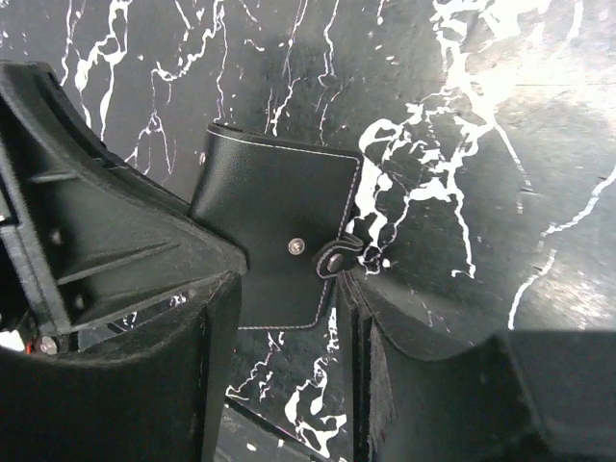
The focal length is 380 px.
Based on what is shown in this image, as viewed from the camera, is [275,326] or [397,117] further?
[275,326]

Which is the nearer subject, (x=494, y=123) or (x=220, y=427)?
(x=494, y=123)

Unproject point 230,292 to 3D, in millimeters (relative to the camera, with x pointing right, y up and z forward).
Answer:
(-26, -19, 127)

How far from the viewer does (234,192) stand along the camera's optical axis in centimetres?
16.7

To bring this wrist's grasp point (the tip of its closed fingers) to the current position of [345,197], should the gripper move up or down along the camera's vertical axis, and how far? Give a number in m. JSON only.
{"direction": "up", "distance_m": 0.035}

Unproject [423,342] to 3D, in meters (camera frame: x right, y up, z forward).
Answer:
(0.023, -0.022, 0.076)

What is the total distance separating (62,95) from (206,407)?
0.140 m

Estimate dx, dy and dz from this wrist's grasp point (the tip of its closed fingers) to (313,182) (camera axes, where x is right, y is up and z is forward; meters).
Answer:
(0.010, 0.041, 0.028)

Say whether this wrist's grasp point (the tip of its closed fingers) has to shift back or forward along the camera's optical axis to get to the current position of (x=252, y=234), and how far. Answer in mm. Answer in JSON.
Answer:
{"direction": "forward", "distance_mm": 29}

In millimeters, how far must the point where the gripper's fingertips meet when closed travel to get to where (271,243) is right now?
38

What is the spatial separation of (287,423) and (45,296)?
7.09 inches

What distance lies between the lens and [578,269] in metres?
0.168

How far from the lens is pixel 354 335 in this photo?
4.13 inches

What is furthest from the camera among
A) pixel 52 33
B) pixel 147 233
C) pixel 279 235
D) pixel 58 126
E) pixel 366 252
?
pixel 52 33

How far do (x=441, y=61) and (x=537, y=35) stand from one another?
0.125 ft

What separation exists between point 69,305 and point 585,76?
0.227 metres

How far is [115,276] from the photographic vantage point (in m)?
0.162

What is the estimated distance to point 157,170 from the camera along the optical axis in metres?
0.254

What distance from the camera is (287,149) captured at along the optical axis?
0.545ft

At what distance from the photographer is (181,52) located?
0.741 ft

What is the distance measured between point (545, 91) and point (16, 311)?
0.226 meters

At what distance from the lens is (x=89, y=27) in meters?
0.250

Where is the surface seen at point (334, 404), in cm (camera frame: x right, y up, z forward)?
(1.6, -10.8, 23.9)

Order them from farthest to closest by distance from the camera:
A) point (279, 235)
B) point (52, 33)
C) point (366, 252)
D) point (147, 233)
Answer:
point (52, 33) → point (366, 252) → point (279, 235) → point (147, 233)

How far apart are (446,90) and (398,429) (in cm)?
15.5

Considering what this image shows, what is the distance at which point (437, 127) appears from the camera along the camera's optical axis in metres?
0.179

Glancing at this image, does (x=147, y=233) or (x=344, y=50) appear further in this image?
(x=344, y=50)
